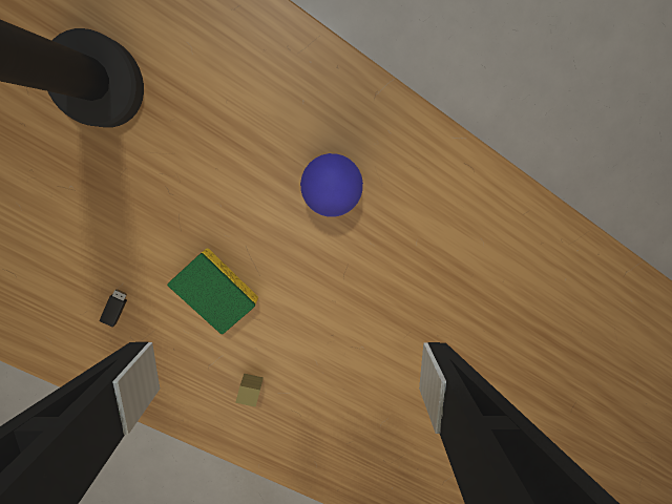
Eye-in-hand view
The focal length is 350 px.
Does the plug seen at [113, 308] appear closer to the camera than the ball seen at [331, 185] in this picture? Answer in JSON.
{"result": false}

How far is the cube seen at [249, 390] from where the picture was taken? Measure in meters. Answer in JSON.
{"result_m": 0.446}

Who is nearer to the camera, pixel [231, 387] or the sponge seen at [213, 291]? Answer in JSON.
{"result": "sponge seen at [213, 291]"}

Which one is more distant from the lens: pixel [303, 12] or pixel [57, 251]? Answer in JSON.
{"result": "pixel [57, 251]"}

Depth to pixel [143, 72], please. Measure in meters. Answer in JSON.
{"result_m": 0.368}

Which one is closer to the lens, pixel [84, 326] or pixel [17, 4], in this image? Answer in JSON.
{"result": "pixel [17, 4]"}

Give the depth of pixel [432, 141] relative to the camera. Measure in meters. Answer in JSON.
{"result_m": 0.400}

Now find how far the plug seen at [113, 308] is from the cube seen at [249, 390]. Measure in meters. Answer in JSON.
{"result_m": 0.194}

